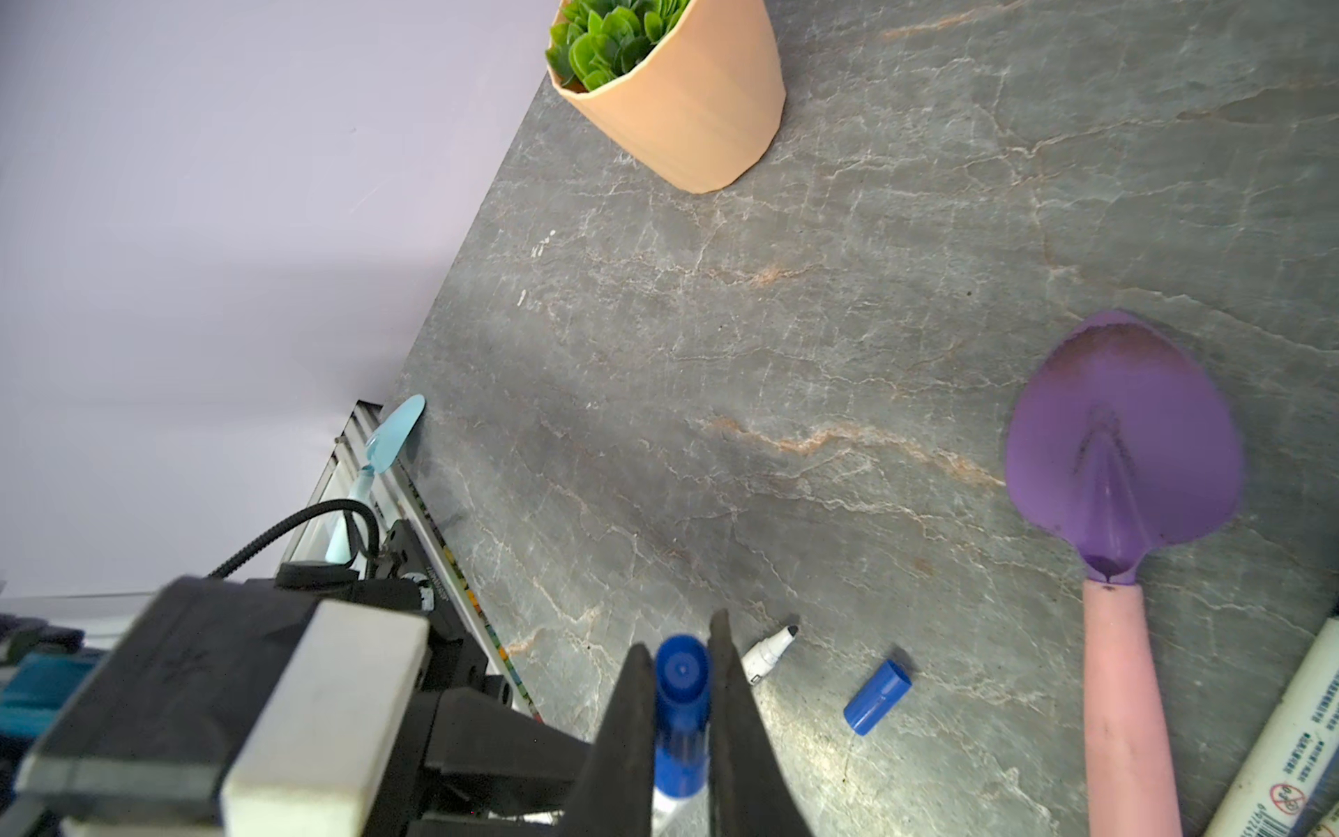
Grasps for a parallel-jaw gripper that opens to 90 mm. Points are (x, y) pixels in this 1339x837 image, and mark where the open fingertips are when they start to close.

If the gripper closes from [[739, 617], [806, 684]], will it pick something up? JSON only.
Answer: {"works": true}

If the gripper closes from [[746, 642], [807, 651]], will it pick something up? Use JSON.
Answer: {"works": false, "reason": "slips"}

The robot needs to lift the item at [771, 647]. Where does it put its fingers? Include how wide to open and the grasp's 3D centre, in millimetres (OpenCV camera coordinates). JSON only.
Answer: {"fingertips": [[755, 617], [797, 678]], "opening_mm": 35, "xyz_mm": [54, 127, 260]}

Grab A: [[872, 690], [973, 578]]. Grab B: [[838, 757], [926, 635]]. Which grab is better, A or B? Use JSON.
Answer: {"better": "B", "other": "finger_hits_object"}

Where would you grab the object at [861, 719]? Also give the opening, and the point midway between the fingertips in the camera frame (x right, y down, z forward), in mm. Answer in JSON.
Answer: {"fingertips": [[849, 661], [912, 734]], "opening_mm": 37, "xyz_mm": [98, 134, 228]}

